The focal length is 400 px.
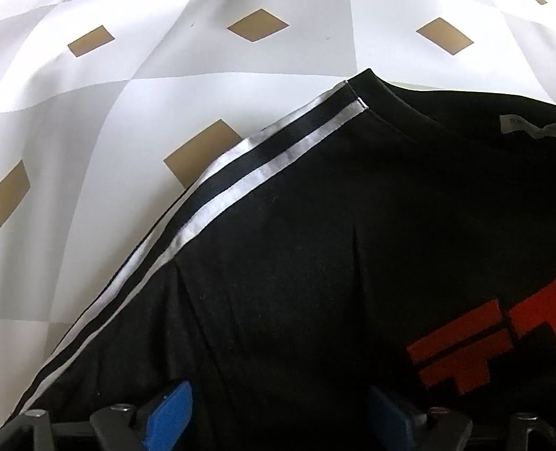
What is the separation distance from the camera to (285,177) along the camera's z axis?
0.17 meters

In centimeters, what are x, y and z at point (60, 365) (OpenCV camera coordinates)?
(-9.4, 5.6, 14.4)

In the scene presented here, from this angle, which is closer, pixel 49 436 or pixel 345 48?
pixel 49 436

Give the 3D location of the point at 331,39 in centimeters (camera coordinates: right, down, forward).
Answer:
(4.3, -15.8, 30.5)

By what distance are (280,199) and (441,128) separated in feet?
0.26

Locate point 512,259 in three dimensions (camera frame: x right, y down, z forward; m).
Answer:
(0.091, 0.009, 0.135)

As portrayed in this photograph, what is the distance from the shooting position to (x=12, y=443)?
0.07 meters

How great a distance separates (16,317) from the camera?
7.58 inches

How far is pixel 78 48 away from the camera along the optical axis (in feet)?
1.08

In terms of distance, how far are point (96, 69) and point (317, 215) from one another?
10.10 inches

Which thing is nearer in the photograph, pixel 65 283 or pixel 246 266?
pixel 246 266

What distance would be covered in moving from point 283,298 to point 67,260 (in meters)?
0.13

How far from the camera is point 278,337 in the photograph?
140 mm

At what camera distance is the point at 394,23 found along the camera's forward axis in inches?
12.45

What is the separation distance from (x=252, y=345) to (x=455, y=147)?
4.65 inches

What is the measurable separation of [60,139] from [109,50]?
0.12m

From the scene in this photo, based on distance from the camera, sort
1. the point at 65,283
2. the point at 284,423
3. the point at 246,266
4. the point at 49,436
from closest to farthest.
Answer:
the point at 49,436 → the point at 284,423 → the point at 246,266 → the point at 65,283

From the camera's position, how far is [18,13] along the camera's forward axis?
1.234 feet

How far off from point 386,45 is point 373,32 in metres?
0.02

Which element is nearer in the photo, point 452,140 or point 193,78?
point 452,140

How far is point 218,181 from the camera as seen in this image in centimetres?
17.2

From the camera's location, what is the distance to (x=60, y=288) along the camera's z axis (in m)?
0.19

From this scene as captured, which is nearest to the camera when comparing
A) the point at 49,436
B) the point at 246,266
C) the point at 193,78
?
the point at 49,436
